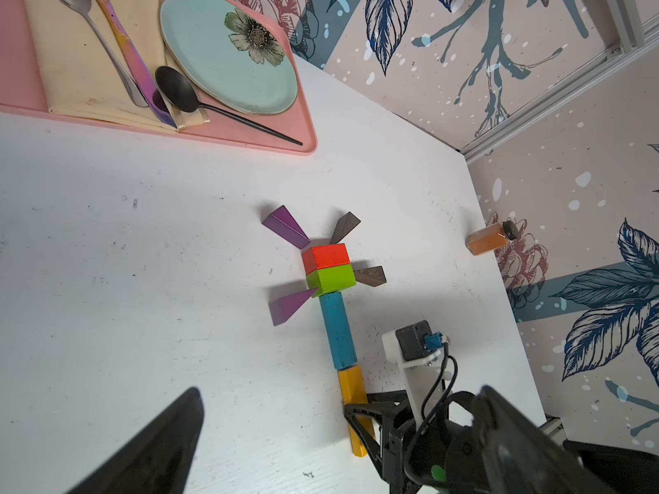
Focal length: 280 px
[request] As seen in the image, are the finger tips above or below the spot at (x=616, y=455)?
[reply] above
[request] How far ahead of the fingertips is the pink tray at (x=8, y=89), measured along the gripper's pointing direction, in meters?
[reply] 0.222 m
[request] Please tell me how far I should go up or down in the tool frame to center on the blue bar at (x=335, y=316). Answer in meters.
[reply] down 0.164 m
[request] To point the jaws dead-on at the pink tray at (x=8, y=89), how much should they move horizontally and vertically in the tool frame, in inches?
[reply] left 11.8 in, up 3.5 in
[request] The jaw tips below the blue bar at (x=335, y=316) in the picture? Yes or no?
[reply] yes
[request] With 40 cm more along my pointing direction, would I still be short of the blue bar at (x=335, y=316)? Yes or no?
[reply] no
